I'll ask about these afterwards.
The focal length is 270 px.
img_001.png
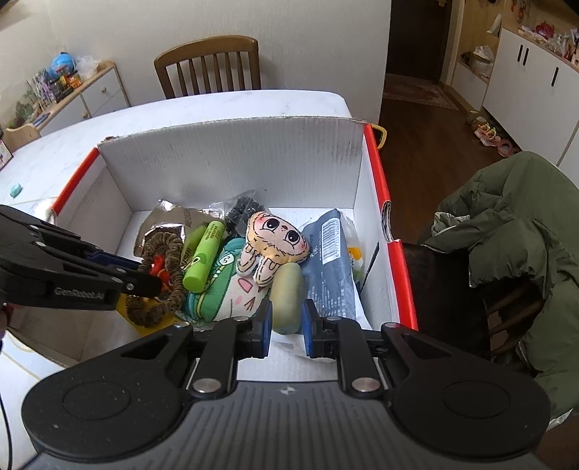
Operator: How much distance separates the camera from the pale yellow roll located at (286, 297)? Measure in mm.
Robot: Close to 154 mm.
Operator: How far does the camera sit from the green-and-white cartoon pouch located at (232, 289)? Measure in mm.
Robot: The camera is 196 mm from the green-and-white cartoon pouch located at (232, 289).
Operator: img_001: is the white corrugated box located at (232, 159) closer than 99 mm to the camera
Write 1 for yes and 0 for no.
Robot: 0
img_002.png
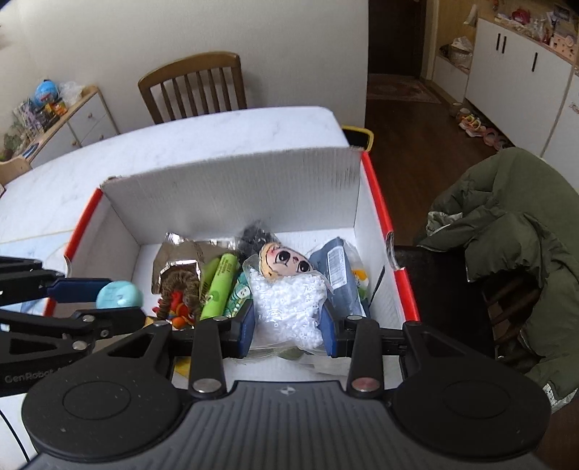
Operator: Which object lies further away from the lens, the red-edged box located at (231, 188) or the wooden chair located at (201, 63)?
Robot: I'd go with the wooden chair.
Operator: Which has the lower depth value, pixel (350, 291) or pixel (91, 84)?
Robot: Pixel (350, 291).
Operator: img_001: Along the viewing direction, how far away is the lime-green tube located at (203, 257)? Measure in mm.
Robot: Roughly 212 mm from the viewpoint.
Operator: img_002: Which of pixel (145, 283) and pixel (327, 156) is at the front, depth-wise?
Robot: That would be pixel (327, 156).
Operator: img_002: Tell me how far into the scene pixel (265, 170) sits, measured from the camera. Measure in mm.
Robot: It's about 243 mm away.
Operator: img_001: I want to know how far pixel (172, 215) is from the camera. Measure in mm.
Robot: Depth: 249 mm.
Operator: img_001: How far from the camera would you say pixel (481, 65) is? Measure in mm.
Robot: About 1497 mm from the camera.
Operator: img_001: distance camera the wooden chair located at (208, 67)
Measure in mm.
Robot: 944 mm, roughly.
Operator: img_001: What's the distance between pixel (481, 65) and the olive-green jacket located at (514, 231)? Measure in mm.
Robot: Approximately 2265 mm.
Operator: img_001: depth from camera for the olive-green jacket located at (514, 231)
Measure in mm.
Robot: The camera is 369 mm from the olive-green jacket located at (514, 231).
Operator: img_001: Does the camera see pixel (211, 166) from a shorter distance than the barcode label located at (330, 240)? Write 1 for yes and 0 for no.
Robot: 0
